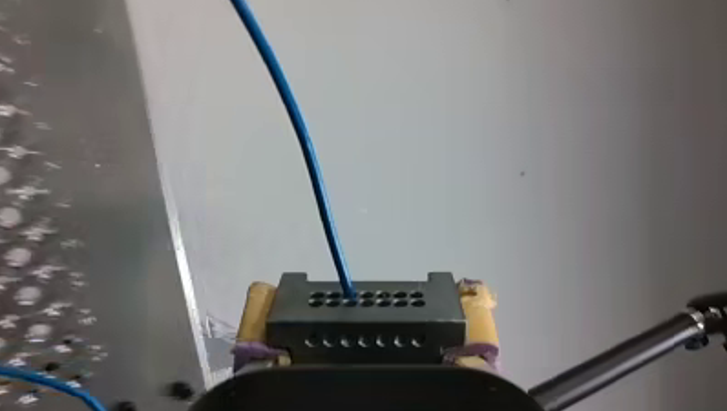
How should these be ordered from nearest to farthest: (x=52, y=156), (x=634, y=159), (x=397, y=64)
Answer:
(x=52, y=156) < (x=397, y=64) < (x=634, y=159)

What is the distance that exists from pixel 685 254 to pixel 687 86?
46.2cm

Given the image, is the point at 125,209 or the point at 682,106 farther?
the point at 682,106

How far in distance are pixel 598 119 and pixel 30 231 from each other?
4.359 ft

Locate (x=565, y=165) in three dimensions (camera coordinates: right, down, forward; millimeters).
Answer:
(472, -94, 1294)

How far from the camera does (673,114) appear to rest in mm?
1493

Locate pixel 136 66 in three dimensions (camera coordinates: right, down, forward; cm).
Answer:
(-11.6, -7.1, 28.5)

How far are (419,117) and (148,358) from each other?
864mm

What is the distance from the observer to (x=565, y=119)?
4.257 feet

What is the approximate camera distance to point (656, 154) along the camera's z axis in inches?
57.79

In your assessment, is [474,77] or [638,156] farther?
[638,156]

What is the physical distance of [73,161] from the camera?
0.897 feet

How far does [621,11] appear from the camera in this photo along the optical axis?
54.07 inches

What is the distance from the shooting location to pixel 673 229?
1511mm

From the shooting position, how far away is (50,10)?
266 mm

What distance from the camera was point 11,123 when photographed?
0.854 ft

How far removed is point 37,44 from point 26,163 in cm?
5.7

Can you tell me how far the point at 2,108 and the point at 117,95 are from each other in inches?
1.99

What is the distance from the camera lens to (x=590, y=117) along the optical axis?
1340 mm

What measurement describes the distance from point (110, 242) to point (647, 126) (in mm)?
1469

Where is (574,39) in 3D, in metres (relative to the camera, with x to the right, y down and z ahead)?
(0.492, -0.387, 1.301)

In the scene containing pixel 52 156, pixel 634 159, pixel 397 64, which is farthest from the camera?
pixel 634 159

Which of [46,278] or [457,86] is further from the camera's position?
[457,86]
